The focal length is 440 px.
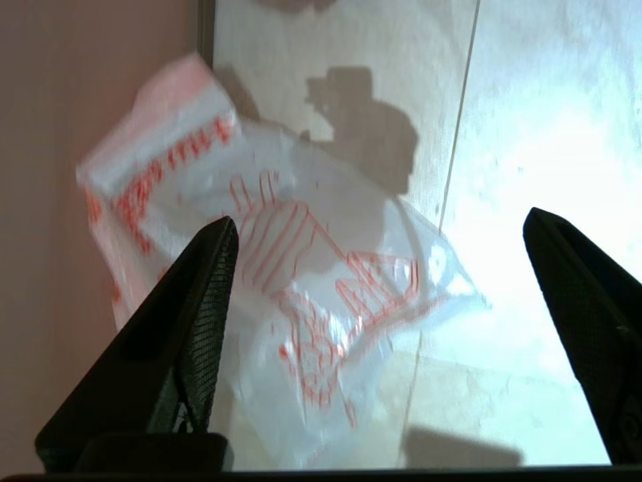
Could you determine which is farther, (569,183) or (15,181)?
(569,183)

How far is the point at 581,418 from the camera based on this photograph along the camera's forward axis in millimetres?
521

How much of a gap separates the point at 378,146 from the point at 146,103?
0.256m

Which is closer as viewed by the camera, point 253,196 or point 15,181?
point 15,181

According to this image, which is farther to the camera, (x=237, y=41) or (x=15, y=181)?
(x=237, y=41)

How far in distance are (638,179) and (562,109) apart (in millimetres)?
111

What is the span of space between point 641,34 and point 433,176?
0.250 metres

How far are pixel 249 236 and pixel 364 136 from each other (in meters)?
0.181

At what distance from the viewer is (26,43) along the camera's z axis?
1.033ft

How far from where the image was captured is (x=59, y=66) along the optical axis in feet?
1.128

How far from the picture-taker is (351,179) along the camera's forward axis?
20.94 inches

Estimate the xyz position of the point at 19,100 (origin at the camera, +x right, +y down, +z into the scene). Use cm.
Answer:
(-21.2, -9.9, 31.5)

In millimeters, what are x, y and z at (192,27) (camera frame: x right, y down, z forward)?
(-148, -246, 510)

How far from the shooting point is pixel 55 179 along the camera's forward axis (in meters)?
0.354

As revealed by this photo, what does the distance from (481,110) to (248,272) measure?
0.324m

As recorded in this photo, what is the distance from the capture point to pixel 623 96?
0.443 metres

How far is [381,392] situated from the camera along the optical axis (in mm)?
577

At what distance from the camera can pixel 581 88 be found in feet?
1.481

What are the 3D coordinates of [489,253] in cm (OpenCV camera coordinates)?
(19.9, 1.4, 50.8)

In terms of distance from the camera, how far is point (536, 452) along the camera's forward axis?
1.776 ft

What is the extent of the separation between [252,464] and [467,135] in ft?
1.803
